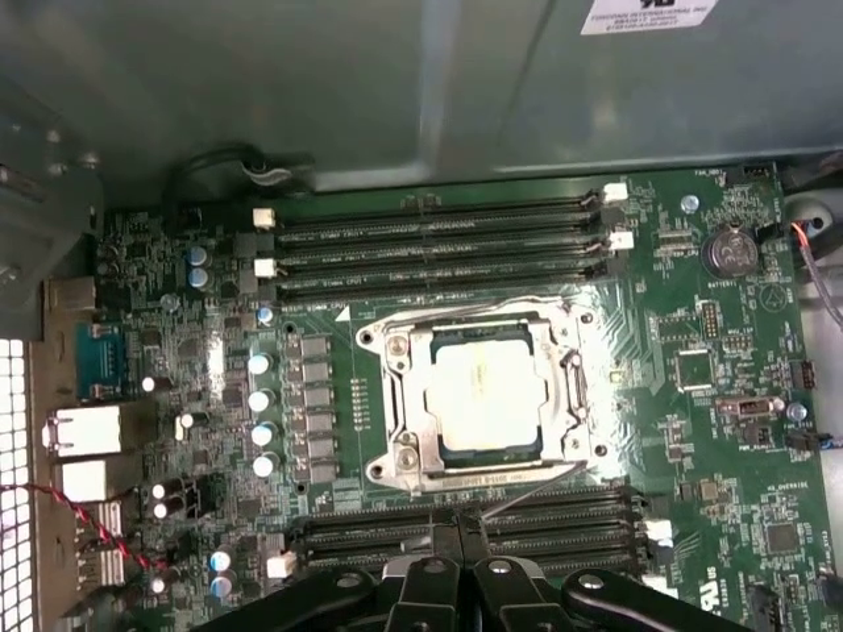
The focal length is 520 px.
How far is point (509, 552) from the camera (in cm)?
21.2
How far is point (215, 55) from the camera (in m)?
0.132
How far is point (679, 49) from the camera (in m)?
0.141
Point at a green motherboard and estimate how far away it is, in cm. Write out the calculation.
Position in the image: (376, 356)
Edge pixels: (161, 437), (811, 397)
Size in pixels = sqrt((811 - 161)**2 + (437 - 397)**2) = 651 px
Actual size ~ 27.9 cm
Depth = focal length * actual size / size in pixels = 520 * 27.9 / 651 = 22.3 cm
